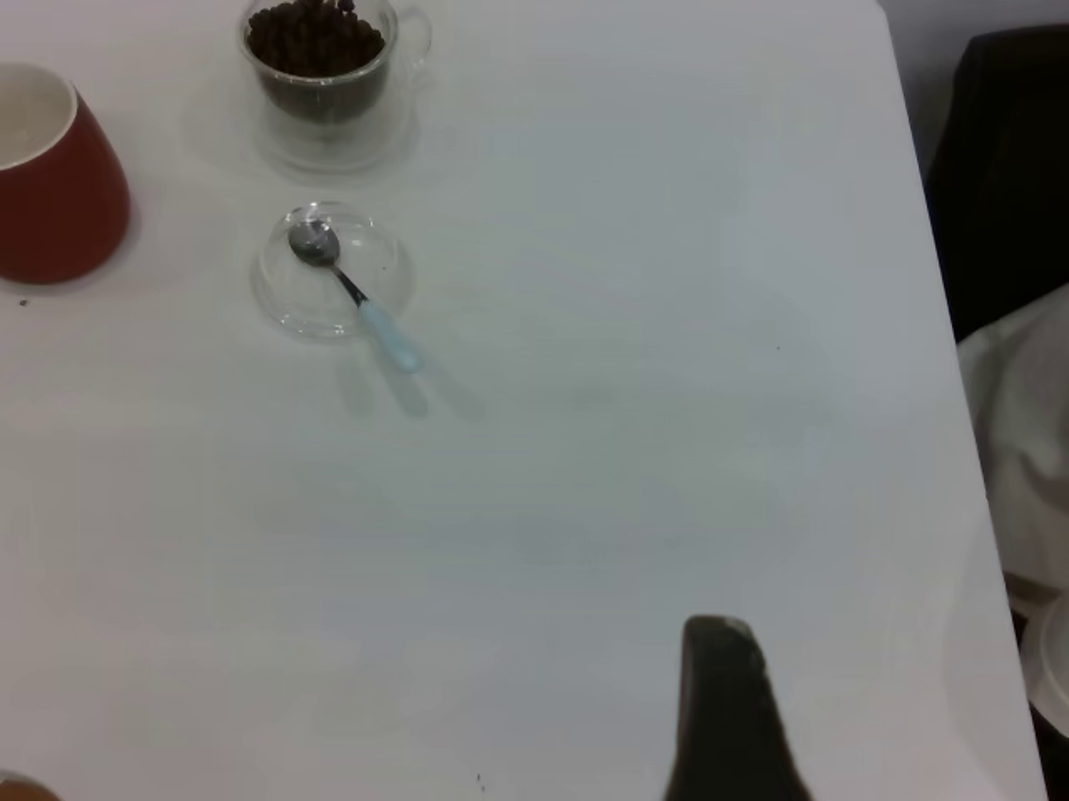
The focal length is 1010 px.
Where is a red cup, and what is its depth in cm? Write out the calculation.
Pixel: (52, 176)
Opposite edges: (65, 79), (65, 281)
Apparent size = 281 - 79 = 202 px
Real size ~ 10.3 cm
Distance from the camera = focal length * real size / apparent size = 1010 * 10.3 / 202 = 51.5 cm
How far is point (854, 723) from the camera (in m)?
0.46
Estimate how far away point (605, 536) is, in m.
0.50
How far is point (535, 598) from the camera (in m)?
0.49
